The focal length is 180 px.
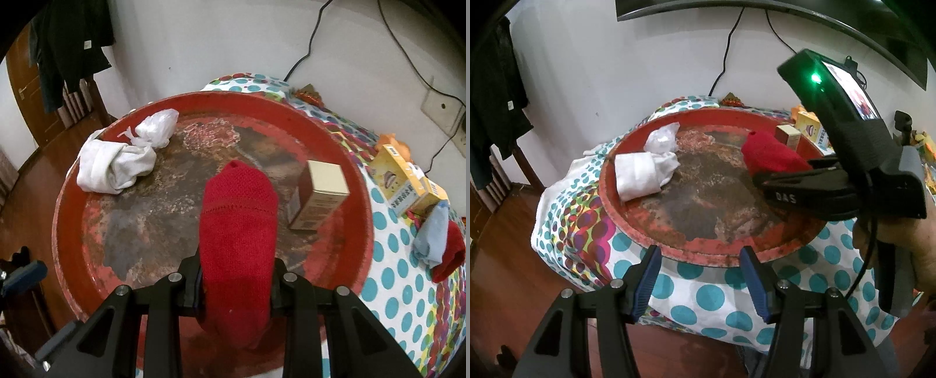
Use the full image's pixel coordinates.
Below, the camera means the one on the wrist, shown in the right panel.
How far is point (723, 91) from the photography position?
0.45 meters

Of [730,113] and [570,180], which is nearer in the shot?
[730,113]

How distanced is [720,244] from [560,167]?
3.788 feet

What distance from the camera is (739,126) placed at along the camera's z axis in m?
0.35

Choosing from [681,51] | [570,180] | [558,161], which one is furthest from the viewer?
[558,161]

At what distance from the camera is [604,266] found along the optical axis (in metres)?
0.17

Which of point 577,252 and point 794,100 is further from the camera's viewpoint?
point 794,100

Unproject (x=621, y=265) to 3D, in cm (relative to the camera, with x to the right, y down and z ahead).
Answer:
(-8.2, 6.8, 16.4)

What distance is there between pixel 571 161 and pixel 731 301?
1.06 metres

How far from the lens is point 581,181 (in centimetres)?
47.4

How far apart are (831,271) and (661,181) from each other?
23.1 cm

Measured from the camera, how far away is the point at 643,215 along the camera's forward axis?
8.13 inches

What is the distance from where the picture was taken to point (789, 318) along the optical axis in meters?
0.05

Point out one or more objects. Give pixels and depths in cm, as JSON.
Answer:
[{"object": "small beige box", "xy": [789, 135], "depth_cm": 21.2}, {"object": "round red worn tray", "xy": [633, 230], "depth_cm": 14.7}, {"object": "white plastic bag", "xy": [664, 139], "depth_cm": 24.7}, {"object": "white sock", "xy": [639, 174], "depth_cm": 19.8}]

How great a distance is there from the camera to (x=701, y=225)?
0.19 metres

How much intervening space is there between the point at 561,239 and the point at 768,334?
443 millimetres

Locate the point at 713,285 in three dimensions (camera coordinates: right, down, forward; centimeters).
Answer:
(1.2, 7.7, 14.8)

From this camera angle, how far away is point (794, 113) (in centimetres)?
38.1
